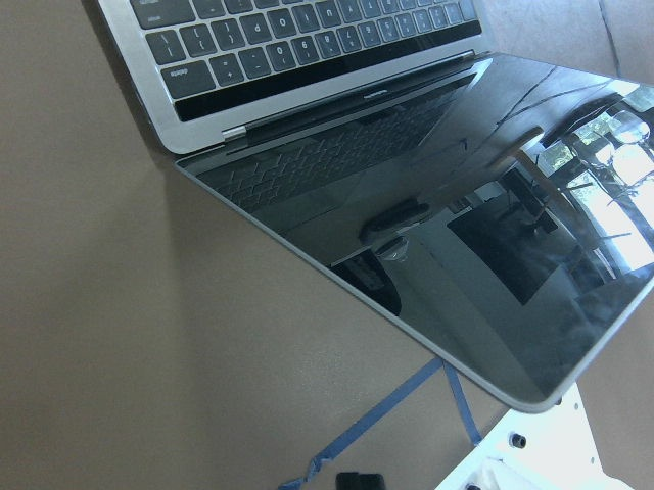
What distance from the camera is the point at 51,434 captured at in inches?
8.61

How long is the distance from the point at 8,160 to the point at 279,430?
20.1cm

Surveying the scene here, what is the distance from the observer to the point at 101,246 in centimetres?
23.5

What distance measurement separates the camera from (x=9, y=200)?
0.705ft

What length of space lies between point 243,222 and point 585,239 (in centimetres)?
17.8

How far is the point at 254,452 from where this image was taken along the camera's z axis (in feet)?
0.898

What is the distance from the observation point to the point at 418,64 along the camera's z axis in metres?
0.355

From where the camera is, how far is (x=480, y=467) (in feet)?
1.184

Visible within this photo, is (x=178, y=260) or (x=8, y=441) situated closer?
(x=8, y=441)

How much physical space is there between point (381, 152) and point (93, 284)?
15.9cm

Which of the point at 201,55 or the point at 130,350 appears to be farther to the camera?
the point at 201,55

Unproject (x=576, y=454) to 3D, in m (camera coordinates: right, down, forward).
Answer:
(0.229, 0.191, 0.436)

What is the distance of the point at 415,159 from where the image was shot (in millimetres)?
239

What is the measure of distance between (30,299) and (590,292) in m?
0.229

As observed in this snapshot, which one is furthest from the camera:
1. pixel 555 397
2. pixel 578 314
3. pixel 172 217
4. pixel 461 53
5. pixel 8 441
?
pixel 461 53

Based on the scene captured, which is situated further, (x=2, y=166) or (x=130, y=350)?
(x=130, y=350)

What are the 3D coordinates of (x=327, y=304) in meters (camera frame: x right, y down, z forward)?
(0.000, 0.037, 0.308)

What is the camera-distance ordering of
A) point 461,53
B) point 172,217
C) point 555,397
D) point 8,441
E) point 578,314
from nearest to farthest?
point 555,397
point 578,314
point 8,441
point 172,217
point 461,53

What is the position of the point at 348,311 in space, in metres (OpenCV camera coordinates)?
(0.014, 0.043, 0.317)

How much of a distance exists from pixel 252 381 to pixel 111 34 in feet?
0.656

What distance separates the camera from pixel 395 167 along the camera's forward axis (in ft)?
0.765

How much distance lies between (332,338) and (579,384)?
0.299 m

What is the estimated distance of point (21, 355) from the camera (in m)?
0.214
